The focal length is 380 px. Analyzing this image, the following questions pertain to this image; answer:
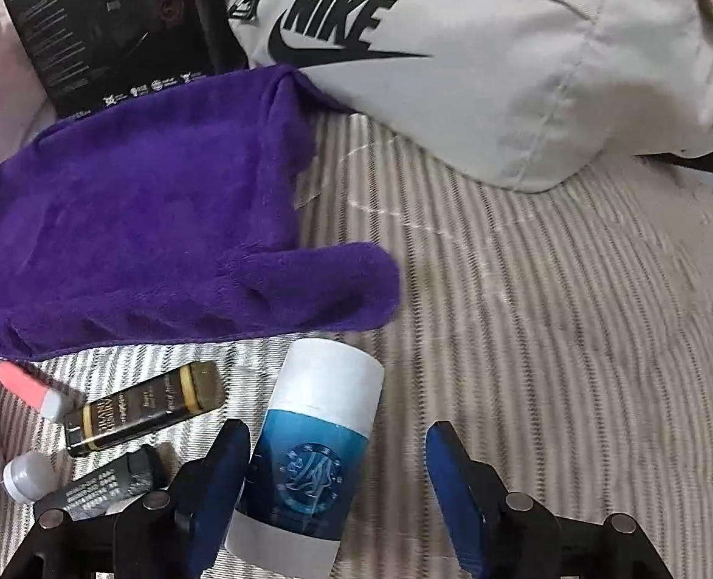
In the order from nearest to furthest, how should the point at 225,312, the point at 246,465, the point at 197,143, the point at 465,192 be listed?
1. the point at 246,465
2. the point at 225,312
3. the point at 465,192
4. the point at 197,143

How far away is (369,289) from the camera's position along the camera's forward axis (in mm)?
142

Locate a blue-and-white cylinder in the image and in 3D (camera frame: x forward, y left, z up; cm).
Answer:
(310, 460), at (9.3, 1.2, -4.6)

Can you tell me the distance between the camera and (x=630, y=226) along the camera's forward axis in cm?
19.4

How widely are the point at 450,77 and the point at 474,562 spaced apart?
197 mm

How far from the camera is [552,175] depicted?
0.195m

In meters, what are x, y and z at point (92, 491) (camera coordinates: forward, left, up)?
(0.107, 0.108, -0.080)

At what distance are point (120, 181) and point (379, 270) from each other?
0.213 m

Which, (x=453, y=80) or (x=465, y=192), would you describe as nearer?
(x=453, y=80)

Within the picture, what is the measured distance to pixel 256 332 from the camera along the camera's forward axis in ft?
0.489

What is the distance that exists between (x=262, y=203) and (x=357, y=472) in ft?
0.371

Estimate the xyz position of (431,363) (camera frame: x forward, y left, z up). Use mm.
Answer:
(148, -31, -29)

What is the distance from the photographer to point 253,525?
83 millimetres

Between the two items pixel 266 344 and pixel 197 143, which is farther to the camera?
pixel 197 143

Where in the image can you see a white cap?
(30, 477)

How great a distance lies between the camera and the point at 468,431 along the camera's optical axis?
0.131 meters

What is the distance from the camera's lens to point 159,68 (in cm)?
28.7

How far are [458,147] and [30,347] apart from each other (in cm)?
26.2

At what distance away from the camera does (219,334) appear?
0.485 feet
